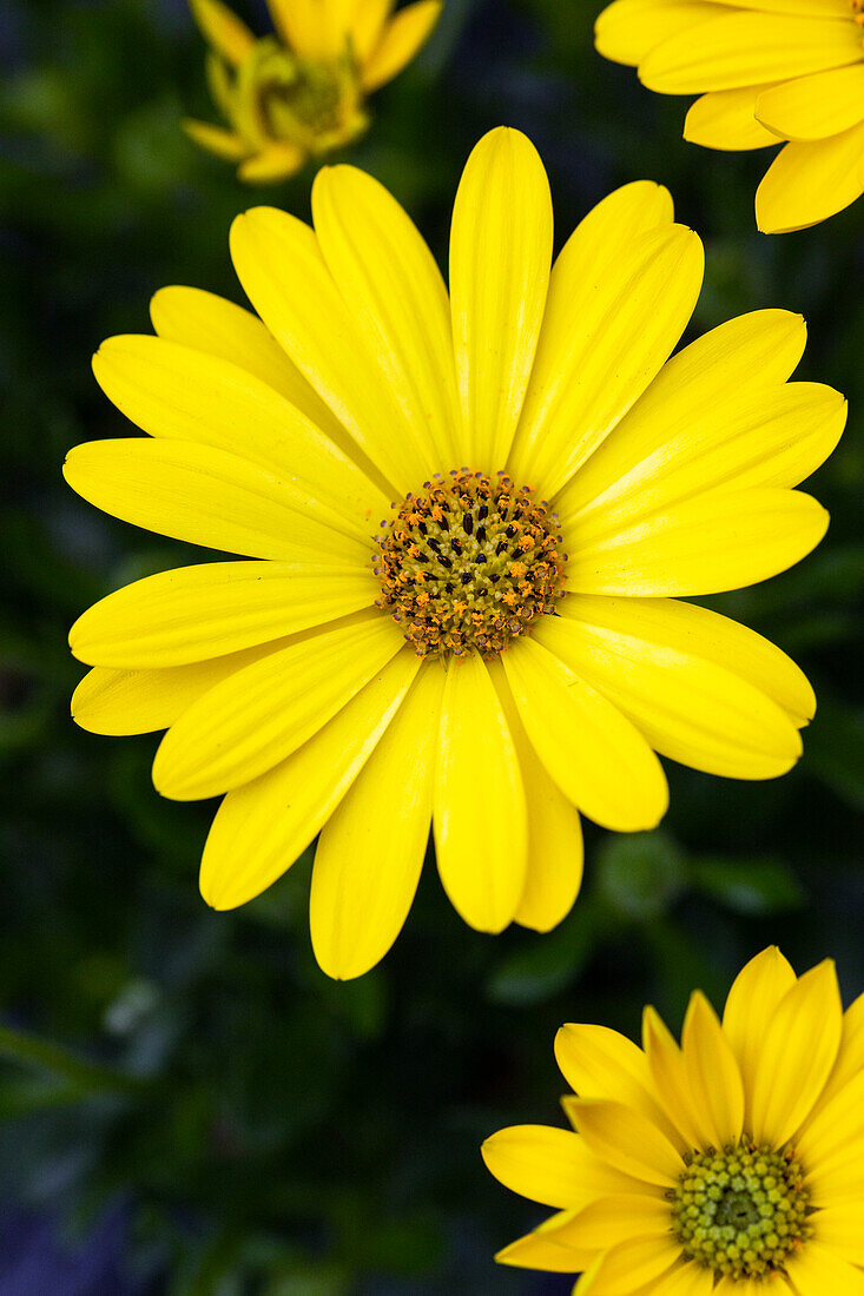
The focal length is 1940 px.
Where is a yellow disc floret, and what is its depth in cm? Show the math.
Position in the image: (469, 564)
Opposite edges: (394, 616), (549, 508)
Size in the image = √((549 − 394)² + (616 − 508)²) = 189 px
Real size ≈ 1.5 cm
Distance = focal length × real size / size in the image = 1940 × 1.5 / 189 = 15.4 cm
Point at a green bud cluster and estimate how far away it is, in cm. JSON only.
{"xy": [740, 1209], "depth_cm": 13.8}
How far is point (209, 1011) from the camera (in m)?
0.20
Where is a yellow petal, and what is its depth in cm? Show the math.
Position in the image: (498, 288)
Opposite edges: (487, 469), (507, 130)
Size in the image = √((507 − 487)² + (469 − 130)²) = 340 px
Real size ≈ 2.5 cm
Distance = focal length × real size / size in the image = 1940 × 2.5 / 340 = 14.3 cm
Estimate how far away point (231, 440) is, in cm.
14.7
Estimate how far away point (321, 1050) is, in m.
0.19
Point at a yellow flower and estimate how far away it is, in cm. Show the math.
Position in the image: (449, 544)
Opposite edges: (222, 907), (663, 194)
Size in the image = √((663 − 222)² + (907 − 194)²) = 838 px
Real size ≈ 6.3 cm
Distance = focal length × real size / size in the image = 1940 × 6.3 / 838 = 14.6 cm
